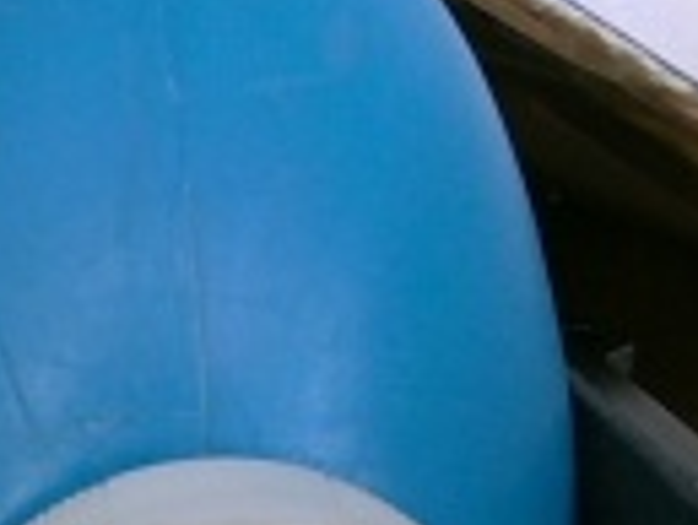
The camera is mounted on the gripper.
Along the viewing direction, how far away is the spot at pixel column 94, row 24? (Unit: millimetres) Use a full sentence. The depth of the spot at pixel column 94, row 24 is 87 millimetres.
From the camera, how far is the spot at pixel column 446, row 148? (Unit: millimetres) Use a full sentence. The spot at pixel column 446, row 148 sits 94 millimetres from the camera.
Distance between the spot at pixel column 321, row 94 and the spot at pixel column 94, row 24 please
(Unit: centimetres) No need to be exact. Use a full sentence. In the real scene, the spot at pixel column 321, row 94 and the spot at pixel column 94, row 24 are separated by 2 centimetres, point to point.
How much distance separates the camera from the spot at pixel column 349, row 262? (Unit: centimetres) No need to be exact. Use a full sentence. The distance between the lens and the spot at pixel column 349, row 262 is 8 centimetres.
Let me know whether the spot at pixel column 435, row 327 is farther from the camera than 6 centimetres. yes
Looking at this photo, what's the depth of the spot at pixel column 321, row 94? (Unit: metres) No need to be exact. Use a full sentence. Relative to the camera, the spot at pixel column 321, row 94 sits at a depth of 0.09 metres.
